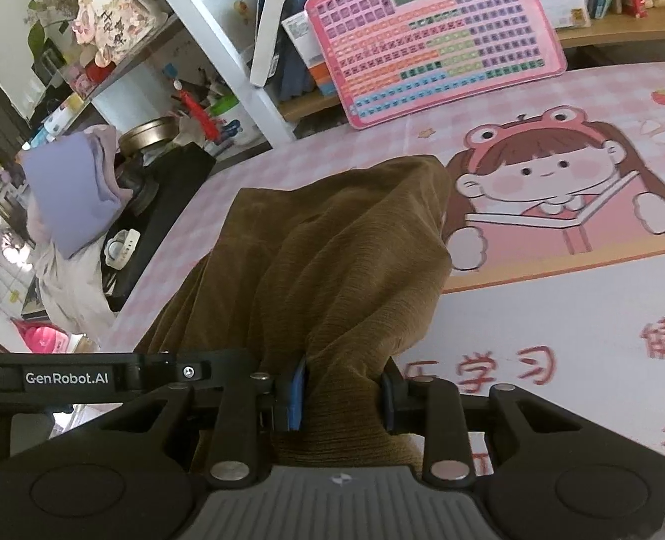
Prompt: Looking at this photo, what's the depth of point 436,340?
Response: Point 436,340 sits about 0.238 m away.

Prompt: What's the z-distance of the mat at pixel 603,300 from the camera?
Response: It's about 0.191 m away.

Prompt: Camera-to-point 588,158 range?
Response: It's roughly 0.268 m from the lens.

Prompt: I'd like the distance from the camera to point 636,350.
Response: It's about 0.160 m away.

Prompt: Depth to point 175,17, please.
Response: 0.507 m, roughly.

